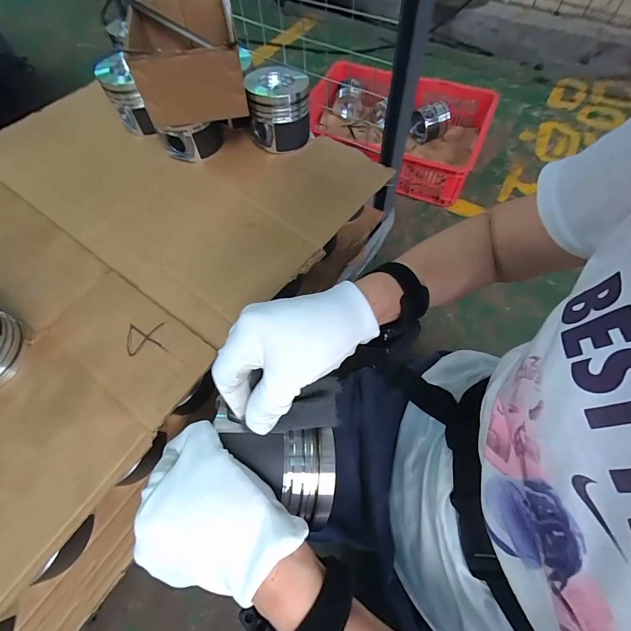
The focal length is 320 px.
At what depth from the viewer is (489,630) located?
0.247m

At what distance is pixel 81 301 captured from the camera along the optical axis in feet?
1.534

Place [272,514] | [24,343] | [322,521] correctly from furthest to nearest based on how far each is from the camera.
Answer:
1. [24,343]
2. [322,521]
3. [272,514]

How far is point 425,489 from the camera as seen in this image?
30.2cm

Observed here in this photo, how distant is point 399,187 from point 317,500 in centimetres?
102.5

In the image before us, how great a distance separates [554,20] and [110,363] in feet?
7.282

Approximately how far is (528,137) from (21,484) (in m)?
1.615

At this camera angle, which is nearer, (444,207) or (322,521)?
(322,521)

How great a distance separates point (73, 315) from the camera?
1.493 ft

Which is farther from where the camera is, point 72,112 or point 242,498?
point 72,112

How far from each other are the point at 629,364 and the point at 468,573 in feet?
0.654

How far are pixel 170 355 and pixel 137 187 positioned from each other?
1.117 feet

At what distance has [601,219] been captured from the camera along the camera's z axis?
0.219 metres

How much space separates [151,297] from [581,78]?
182.9cm

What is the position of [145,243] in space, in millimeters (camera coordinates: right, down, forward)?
(-272, -115, 520)

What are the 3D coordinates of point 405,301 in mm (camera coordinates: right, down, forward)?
(80, -12, 289)

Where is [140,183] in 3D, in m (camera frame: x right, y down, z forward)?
(-0.314, -0.237, 0.581)

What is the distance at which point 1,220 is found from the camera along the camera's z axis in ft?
1.761

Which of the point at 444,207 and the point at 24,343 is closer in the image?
the point at 24,343

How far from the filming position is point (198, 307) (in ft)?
1.502

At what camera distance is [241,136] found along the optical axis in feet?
2.085

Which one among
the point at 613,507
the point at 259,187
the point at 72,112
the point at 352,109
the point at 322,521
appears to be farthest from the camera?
the point at 352,109

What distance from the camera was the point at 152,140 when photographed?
0.626 metres
